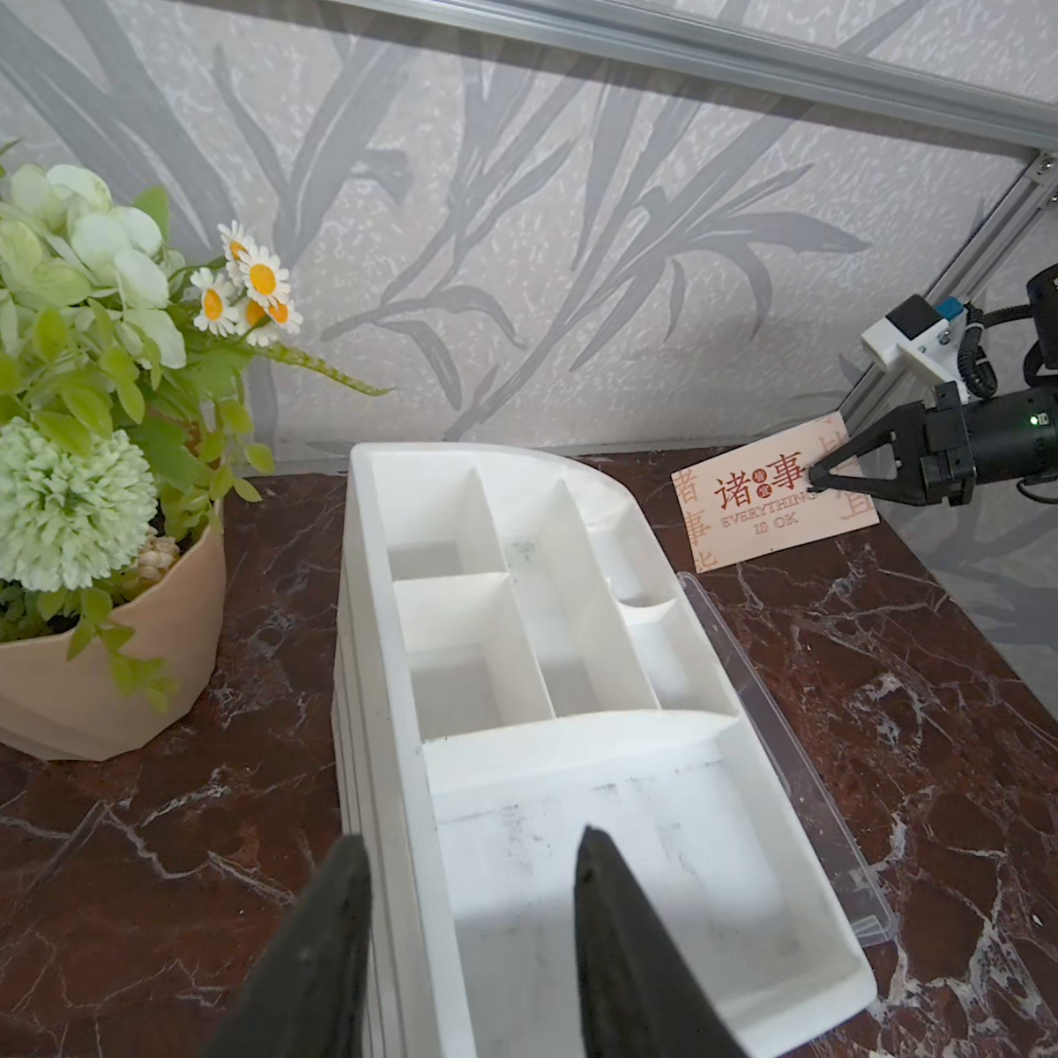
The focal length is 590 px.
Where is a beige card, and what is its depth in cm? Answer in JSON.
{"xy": [754, 509], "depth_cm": 51.9}
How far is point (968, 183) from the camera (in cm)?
64.7
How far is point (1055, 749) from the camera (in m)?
0.598
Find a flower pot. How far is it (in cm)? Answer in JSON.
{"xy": [43, 703], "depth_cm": 30.9}
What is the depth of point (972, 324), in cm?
44.4
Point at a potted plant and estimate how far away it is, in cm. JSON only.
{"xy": [2, 453], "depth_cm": 20.2}
